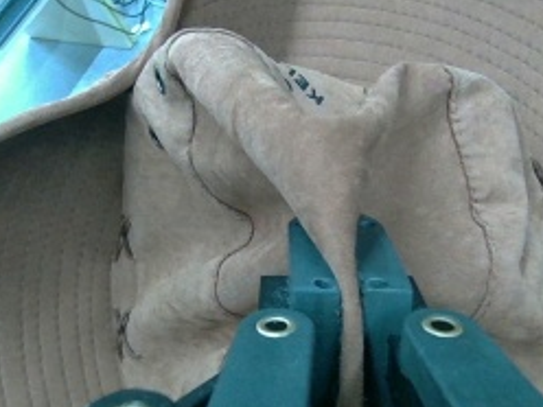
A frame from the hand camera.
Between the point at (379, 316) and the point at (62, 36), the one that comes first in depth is the point at (379, 316).
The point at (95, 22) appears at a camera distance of 1.6 meters.
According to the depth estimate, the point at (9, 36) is 1.3 meters from the camera.
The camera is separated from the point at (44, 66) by 1.8 meters.
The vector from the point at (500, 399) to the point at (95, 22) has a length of 1.8 meters.
